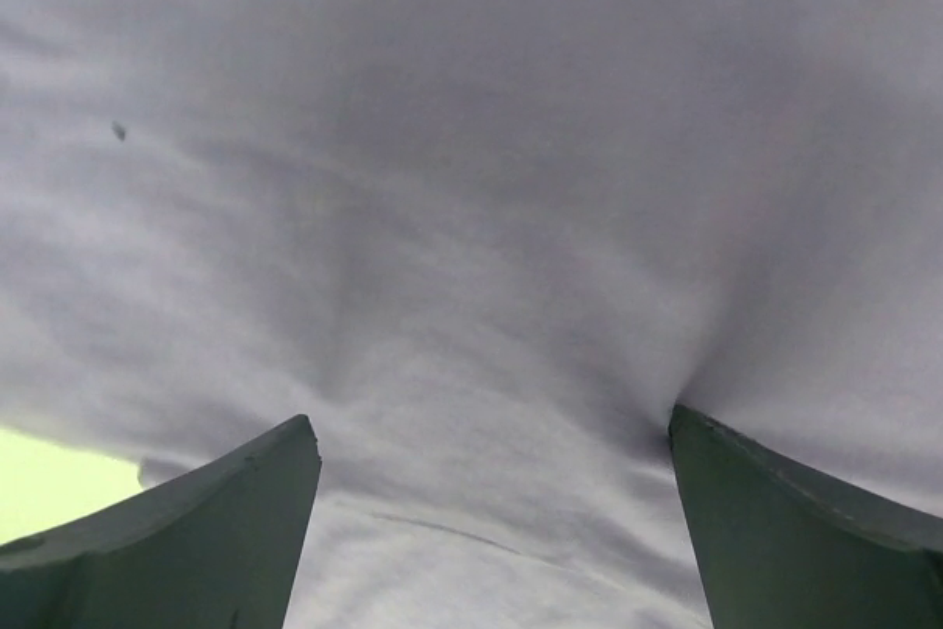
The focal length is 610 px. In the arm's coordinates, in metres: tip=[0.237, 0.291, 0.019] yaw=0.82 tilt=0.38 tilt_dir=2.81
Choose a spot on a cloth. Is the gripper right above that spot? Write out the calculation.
Cloth: at (472, 218)
Going straight down, the gripper lands at: (495, 403)
Offset right in the picture ≈ -0.005 m
Offset up in the picture ≈ 0.049 m
Picture right, in the arm's axes = (cos(yaw), sin(yaw)) = (cos(0.82), sin(0.82)) = (0.682, 0.731)
Picture up, in the arm's axes = (-sin(yaw), cos(yaw)) = (-0.731, 0.682)
Move = offset right · picture right + offset up · picture up = -0.005 · (0.682, 0.731) + 0.049 · (-0.731, 0.682) = (-0.039, 0.030) m
New position = tip + move = (0.237, 0.291) + (-0.039, 0.030) = (0.198, 0.321) m
Distance to move = √((-0.039)² + 0.030²) = 0.049 m
Lined up (within 0.02 m)? 0.049 ≥ 0.02, so no
